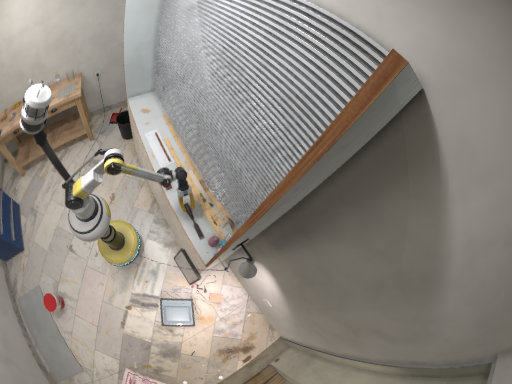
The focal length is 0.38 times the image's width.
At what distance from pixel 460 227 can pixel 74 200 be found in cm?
154.7

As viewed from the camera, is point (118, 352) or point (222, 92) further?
point (118, 352)

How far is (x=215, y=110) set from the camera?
96.3cm

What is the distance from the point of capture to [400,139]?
0.395 metres

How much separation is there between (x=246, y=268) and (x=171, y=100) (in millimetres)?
1434

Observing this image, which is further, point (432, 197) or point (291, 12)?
point (291, 12)

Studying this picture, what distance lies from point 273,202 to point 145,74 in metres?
2.048

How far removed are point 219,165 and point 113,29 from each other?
253.0 centimetres

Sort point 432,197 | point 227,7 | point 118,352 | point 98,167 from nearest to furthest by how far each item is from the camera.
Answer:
point 432,197, point 227,7, point 98,167, point 118,352

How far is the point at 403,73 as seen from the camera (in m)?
0.124

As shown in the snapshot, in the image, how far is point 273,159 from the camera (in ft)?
2.581

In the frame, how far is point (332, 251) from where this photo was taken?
29.55 inches

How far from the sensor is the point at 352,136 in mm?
241

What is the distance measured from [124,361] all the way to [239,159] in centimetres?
230.5

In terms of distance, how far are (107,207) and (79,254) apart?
1.232 metres

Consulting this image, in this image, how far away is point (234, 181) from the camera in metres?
1.120

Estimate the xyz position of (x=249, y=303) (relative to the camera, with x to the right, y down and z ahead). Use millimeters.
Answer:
(-73, 1252, 1937)

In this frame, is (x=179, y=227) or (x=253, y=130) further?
(x=179, y=227)

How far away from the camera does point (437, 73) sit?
24.3 cm

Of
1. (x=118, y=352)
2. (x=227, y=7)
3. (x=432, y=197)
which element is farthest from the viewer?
(x=118, y=352)

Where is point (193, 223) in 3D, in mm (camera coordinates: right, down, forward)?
(-438, 221, 1302)

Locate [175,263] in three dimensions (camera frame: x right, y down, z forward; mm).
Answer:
(-867, 770, 1876)

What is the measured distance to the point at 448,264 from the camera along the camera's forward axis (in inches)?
13.94
